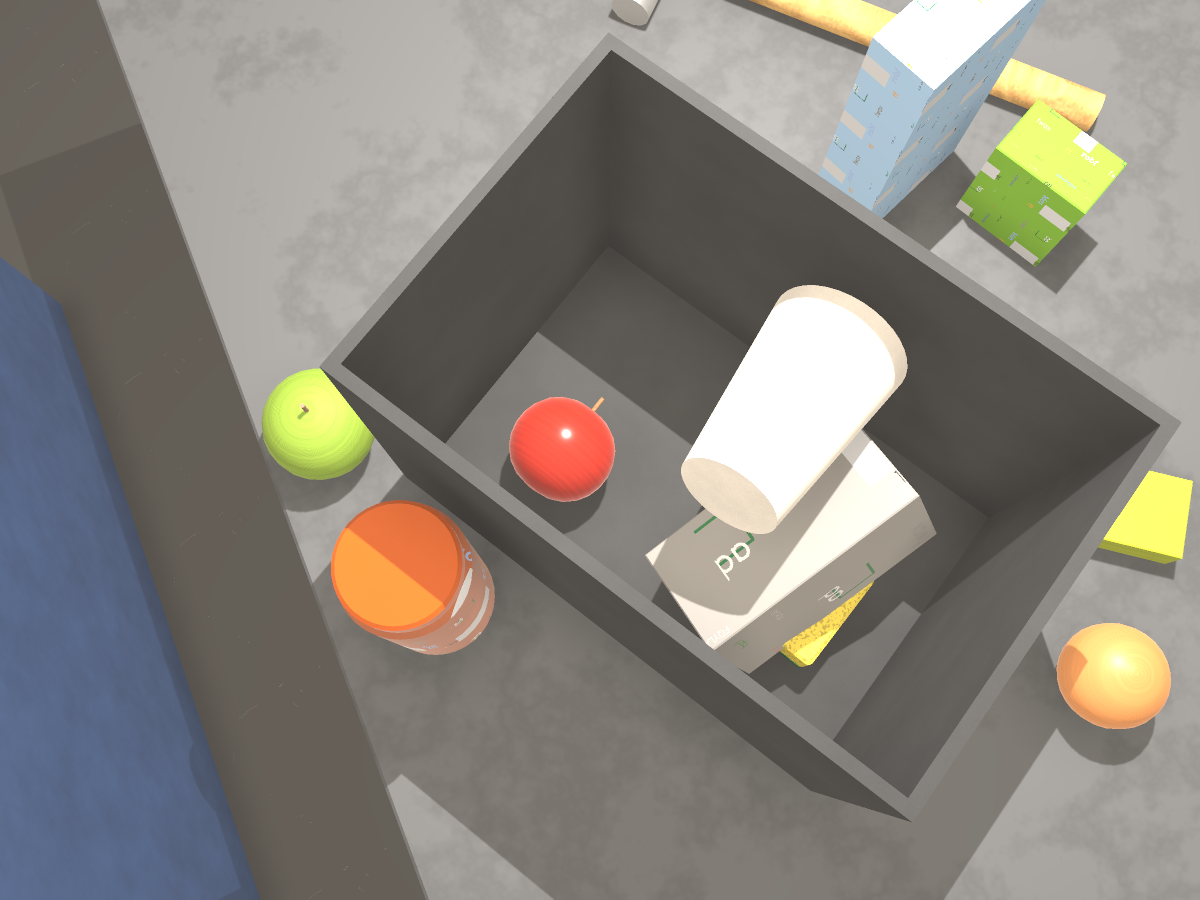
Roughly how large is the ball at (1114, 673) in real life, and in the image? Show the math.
Physical size ≈ 5.6 cm
Edges: (1114, 623), (1114, 728)
Size in pixels = 728 - 623 = 105 px
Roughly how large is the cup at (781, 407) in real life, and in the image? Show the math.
Physical size ≈ 12.2 cm
Edges: (699, 502), (869, 307)
Size in pixels = √((869 - 699)² + (502 - 307)²) = 259 px
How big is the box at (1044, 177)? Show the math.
Physical size ≈ 8.3 cm
Edges: (999, 238), (1080, 130)
Size in pixels = √((1080 - 999)² + (238 - 130)²) = 135 px
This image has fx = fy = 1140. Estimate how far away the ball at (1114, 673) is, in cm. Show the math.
Depth = focal length · physical size / size in pixels = 1140 · 5.6 / 105 = 60.8 cm
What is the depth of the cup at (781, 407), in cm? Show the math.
Depth = focal length · physical size / size in pixels = 1140 · 12.2 / 259 = 53.7 cm
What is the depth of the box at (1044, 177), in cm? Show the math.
Depth = focal length · physical size / size in pixels = 1140 · 8.3 / 135 = 70.1 cm
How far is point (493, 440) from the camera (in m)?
0.697
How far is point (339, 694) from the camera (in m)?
1.254
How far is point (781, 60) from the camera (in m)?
0.761
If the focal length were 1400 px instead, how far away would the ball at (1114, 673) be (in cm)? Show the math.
Depth = focal length · physical size / size in pixels = 1400 · 5.6 / 105 = 74.7 cm
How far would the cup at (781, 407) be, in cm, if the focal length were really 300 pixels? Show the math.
Depth = focal length · physical size / size in pixels = 300 · 12.2 / 259 = 14.1 cm
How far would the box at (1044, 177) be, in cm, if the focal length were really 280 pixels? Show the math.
Depth = focal length · physical size / size in pixels = 280 · 8.3 / 135 = 17.2 cm
